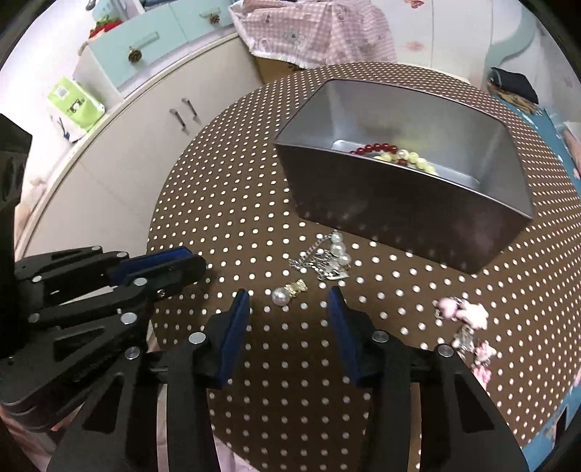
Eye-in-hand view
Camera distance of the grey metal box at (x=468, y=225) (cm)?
about 8.3 centimetres
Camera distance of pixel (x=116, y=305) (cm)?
about 7.4 centimetres
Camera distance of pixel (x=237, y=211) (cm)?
about 18.3 centimetres
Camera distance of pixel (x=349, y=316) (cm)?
about 9.2 centimetres
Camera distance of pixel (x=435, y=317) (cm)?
about 10.8 centimetres
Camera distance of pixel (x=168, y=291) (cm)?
about 10.7 centimetres
